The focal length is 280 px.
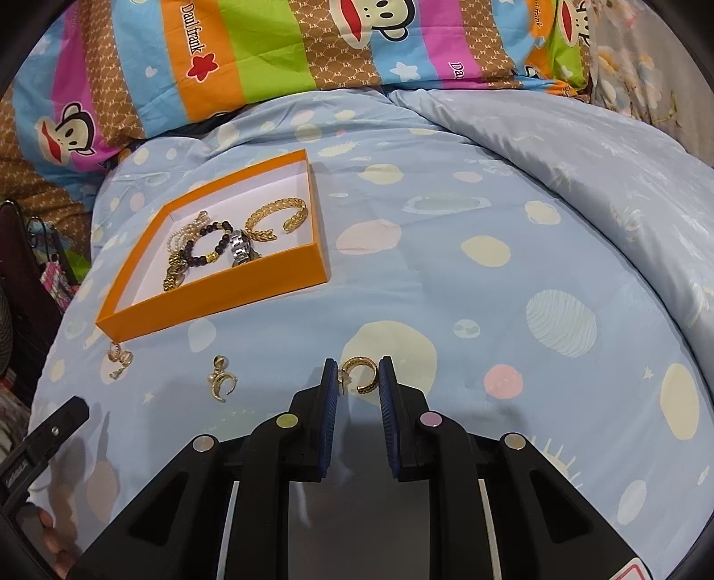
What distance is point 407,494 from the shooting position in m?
0.091

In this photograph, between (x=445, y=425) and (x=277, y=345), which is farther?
(x=277, y=345)

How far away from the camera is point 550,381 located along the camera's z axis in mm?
108

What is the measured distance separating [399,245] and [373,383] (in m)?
0.102

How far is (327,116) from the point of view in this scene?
41.5cm

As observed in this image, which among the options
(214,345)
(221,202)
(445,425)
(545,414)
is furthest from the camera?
(221,202)

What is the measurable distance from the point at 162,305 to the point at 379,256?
6.18 inches

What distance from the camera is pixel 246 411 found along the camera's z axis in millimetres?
126

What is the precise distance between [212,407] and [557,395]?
0.179 metres

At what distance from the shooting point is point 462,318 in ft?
0.467

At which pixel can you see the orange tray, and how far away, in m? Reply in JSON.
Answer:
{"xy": [214, 294], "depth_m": 0.163}

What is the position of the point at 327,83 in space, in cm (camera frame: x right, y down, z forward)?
(-6.5, -45.3, 44.8)

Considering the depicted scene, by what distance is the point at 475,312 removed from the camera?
0.143 metres

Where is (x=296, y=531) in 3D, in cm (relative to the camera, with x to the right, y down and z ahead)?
(-2.6, 9.7, 8.5)

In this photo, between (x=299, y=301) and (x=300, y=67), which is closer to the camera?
(x=299, y=301)

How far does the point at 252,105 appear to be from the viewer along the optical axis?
45.2 centimetres

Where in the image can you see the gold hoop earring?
(360, 374)

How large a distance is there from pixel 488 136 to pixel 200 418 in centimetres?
39.5

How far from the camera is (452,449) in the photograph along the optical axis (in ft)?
0.200
